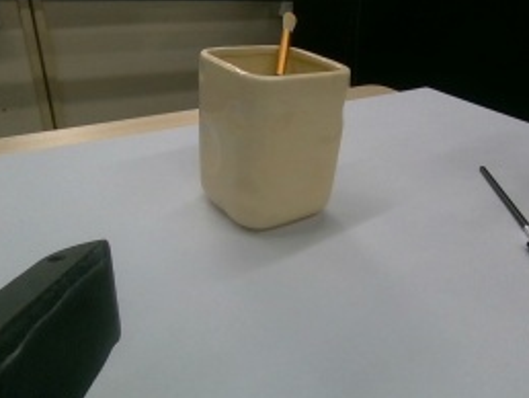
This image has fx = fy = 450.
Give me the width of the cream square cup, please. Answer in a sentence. I'd put it at 0.099 m.
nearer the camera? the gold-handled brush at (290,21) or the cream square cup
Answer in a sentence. I'd say the cream square cup.
